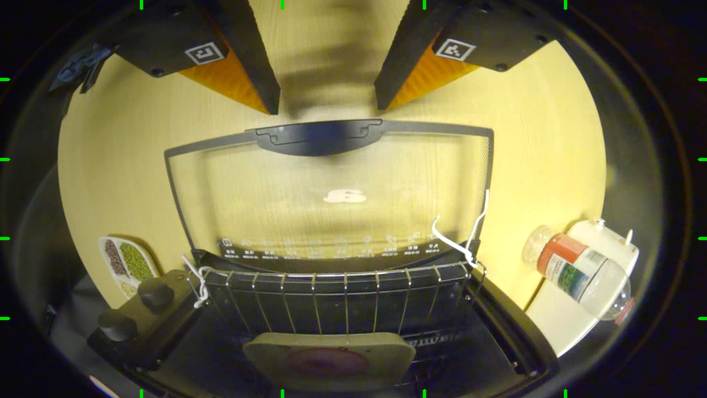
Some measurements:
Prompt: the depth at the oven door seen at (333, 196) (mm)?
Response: roughly 184 mm

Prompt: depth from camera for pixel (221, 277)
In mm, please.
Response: roughly 154 mm

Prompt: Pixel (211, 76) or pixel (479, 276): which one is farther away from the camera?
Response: pixel (479, 276)

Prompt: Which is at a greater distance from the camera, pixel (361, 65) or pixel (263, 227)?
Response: pixel (263, 227)

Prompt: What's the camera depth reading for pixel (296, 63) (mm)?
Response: roughly 149 mm

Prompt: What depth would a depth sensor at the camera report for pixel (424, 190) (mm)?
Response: roughly 188 mm

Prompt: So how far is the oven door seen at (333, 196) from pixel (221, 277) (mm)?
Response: roughly 128 mm

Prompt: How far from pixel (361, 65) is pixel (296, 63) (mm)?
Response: roughly 54 mm

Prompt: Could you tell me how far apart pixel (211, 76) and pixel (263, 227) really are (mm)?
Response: roughly 150 mm

